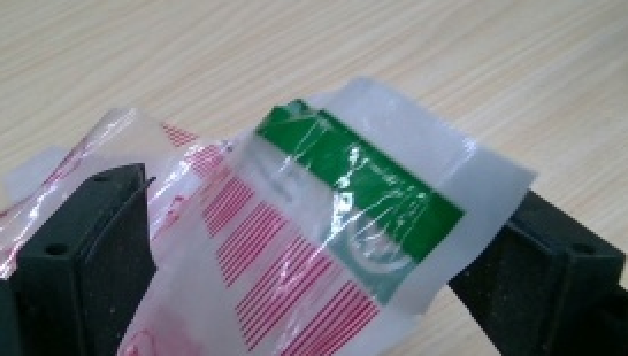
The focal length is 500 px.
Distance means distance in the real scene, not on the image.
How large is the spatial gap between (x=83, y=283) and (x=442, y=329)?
0.127 meters

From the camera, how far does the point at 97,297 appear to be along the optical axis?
73mm

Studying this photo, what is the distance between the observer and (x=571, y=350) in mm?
76

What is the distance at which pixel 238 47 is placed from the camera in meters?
0.280

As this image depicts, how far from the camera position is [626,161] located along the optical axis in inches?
8.03

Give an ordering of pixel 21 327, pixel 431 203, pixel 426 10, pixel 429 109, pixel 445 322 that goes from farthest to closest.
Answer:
pixel 426 10, pixel 429 109, pixel 445 322, pixel 431 203, pixel 21 327

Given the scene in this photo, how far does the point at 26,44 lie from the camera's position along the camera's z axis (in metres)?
0.308

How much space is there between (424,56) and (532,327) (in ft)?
0.654

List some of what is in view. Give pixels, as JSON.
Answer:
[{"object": "bag", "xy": [318, 258]}]

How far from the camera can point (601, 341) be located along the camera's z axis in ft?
0.238

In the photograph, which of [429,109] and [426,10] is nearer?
[429,109]

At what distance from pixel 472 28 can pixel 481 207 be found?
0.693 ft

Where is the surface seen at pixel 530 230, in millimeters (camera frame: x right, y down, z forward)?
(33, 8, 79)

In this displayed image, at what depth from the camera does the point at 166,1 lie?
322 millimetres

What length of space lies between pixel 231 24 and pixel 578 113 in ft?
0.612

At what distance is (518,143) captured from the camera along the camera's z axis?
21.5 centimetres

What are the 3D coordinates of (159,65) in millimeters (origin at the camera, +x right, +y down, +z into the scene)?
(-87, -63, 277)

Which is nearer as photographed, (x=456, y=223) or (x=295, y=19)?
(x=456, y=223)
